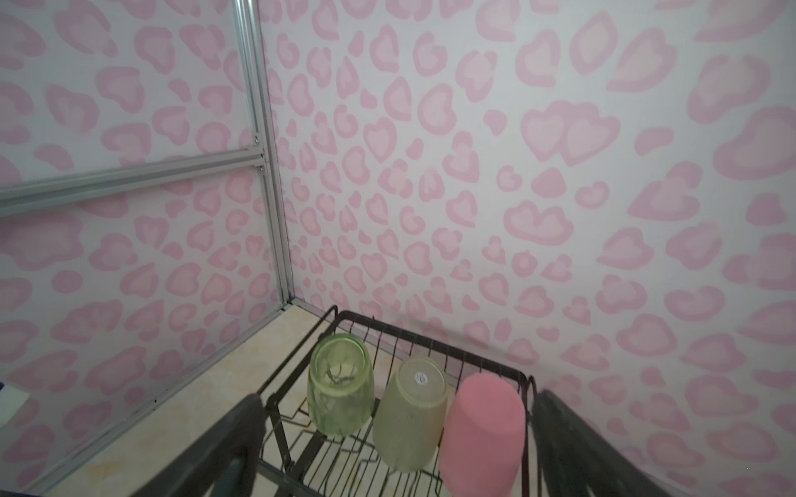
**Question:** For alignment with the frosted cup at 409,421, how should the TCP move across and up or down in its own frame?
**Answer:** right 0.6 in / down 6.6 in

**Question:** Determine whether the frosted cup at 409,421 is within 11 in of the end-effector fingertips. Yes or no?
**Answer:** yes

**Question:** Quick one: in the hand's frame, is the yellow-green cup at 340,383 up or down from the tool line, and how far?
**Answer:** down 6.0 in

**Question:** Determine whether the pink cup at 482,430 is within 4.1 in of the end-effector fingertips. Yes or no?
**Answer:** no

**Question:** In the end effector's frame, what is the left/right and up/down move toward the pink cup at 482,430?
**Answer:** right 3.0 in / down 5.8 in

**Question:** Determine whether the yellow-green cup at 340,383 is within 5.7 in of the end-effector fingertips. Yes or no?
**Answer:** no

